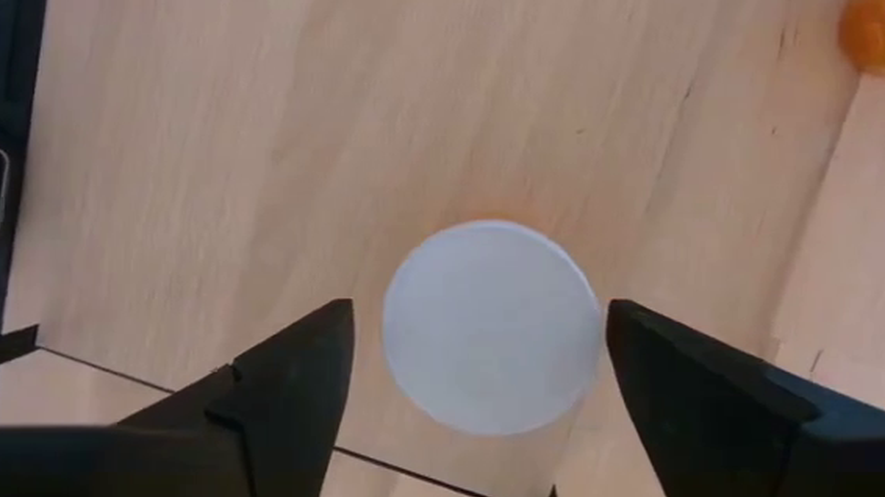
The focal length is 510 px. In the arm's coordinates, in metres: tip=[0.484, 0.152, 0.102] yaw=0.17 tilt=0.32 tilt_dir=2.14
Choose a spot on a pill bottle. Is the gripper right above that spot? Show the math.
Pill bottle: at (488, 327)
Going straight down, the gripper lands at: (488, 317)
Error right in the image: about 0.000 m
Error up in the image: about 0.000 m
Image right, in the arm's axes = (cos(yaw), sin(yaw)) = (cos(0.17), sin(0.17)) = (0.986, 0.169)
Image up, in the arm's axes = (-sin(yaw), cos(yaw)) = (-0.169, 0.986)
Move = error right * image right + error up * image up = 0.000 * (0.986, 0.169) + 0.000 * (-0.169, 0.986) = (0.000, 0.000) m
Target = tip + move = (0.484, 0.152) + (0.000, 0.000) = (0.484, 0.152) m
Distance to move = sqrt(0.000^2 + 0.000^2) = 0.000 m
Lined up (within 0.02 m)? 0.000 < 0.02, so yes
